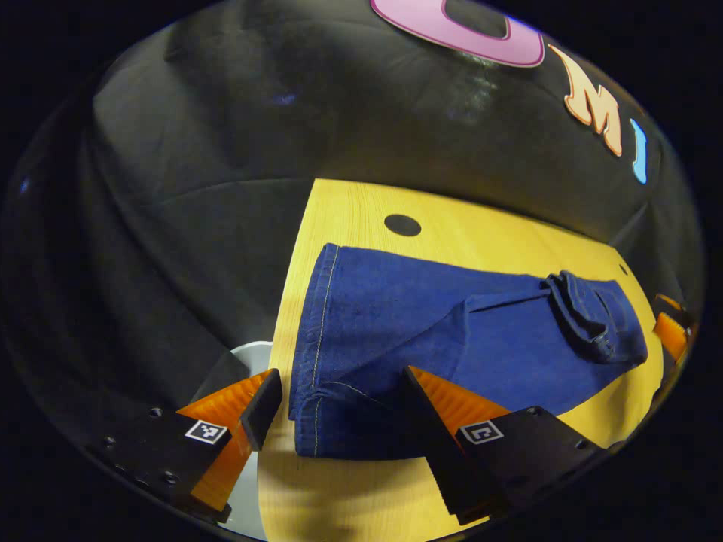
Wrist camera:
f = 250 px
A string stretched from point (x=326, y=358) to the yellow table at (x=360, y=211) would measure 246 mm.
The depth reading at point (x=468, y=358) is 195 mm.
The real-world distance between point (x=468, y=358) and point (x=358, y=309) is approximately 119 mm.
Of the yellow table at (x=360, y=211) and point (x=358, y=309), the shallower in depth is point (x=358, y=309).
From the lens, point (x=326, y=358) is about 182 mm away.
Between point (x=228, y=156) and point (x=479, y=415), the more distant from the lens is point (x=228, y=156).
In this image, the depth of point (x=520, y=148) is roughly 311 mm.
